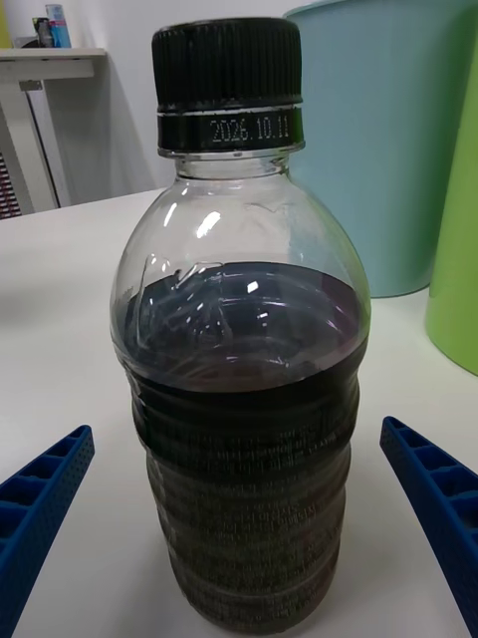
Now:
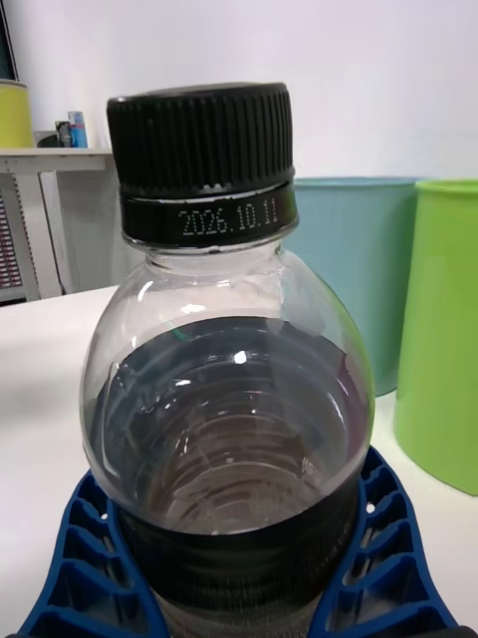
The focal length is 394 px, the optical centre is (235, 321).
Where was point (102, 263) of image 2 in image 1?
[102, 188]
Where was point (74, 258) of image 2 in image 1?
[73, 186]
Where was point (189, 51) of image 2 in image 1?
out of view
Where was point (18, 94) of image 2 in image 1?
out of view
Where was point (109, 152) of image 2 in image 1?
[96, 53]
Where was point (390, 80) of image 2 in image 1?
out of view
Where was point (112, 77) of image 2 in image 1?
out of view
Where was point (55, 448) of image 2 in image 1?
[31, 355]
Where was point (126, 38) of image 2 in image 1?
out of view
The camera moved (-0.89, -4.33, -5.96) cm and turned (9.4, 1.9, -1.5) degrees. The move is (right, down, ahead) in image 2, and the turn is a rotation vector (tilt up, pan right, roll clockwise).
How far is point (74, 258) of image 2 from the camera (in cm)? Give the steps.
Match in image 1: (73, 186)
Lens distortion: small
Without the rotation = (73, 186) rotated by (-9.4, -1.9, 1.5) degrees = (67, 249)
Disparity in y = 249 - 258 = -9 px, too small to triangulate
Depth ≈ 220.5 cm
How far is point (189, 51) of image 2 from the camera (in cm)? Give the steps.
Match in image 1: out of view, so can't triangulate
Depth ≈ 85.1 cm
